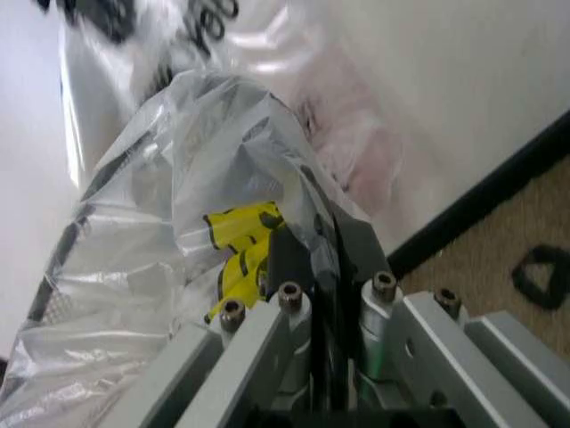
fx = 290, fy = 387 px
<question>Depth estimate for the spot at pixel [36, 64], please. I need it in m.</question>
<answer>0.380</answer>
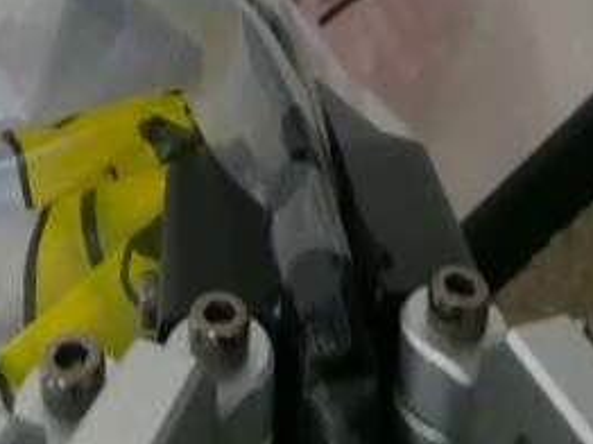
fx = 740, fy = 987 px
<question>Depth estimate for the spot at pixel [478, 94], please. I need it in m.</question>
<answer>0.450</answer>
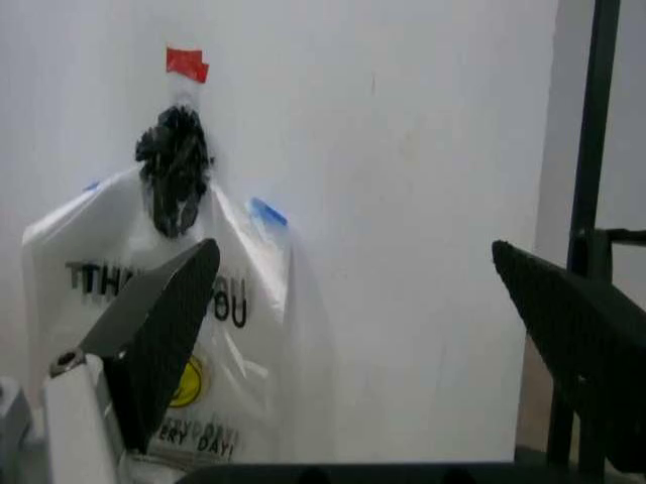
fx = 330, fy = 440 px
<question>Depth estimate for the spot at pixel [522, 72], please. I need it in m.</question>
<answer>0.459</answer>
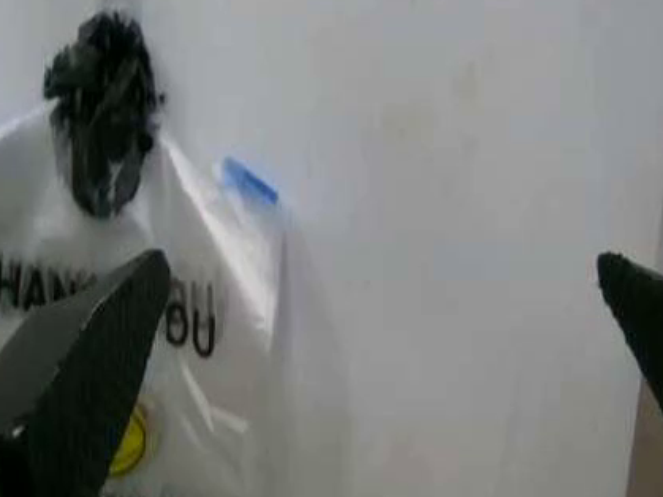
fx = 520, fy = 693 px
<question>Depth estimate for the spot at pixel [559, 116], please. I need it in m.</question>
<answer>0.469</answer>
